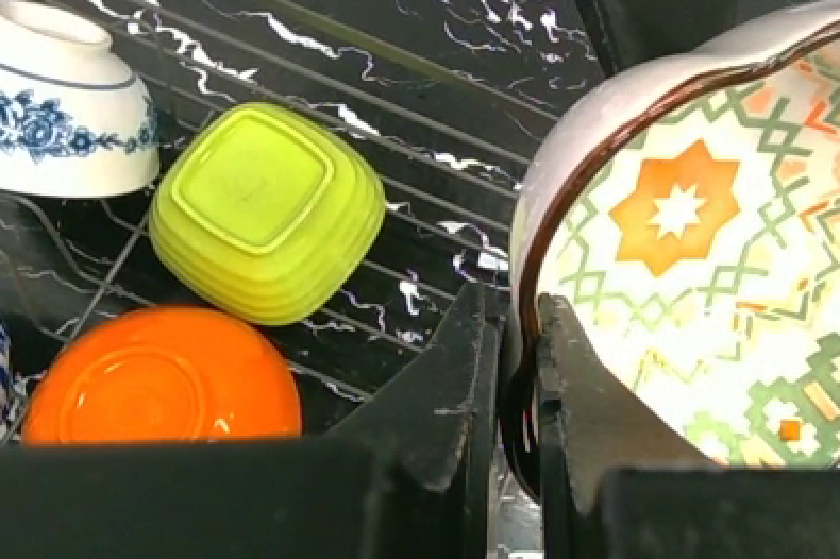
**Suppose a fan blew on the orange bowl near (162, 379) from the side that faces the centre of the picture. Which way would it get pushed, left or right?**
left

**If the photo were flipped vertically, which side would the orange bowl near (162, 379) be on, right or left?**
left

